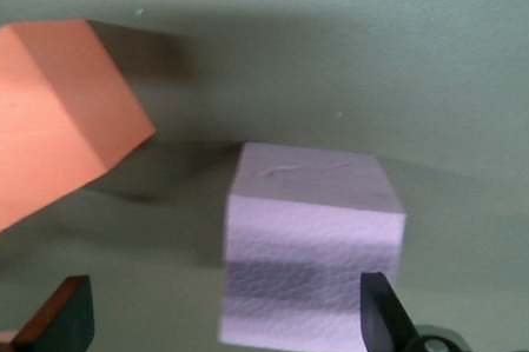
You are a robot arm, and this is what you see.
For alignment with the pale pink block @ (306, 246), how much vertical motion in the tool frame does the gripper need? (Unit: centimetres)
up 1.4 cm
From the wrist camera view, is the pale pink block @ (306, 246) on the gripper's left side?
no
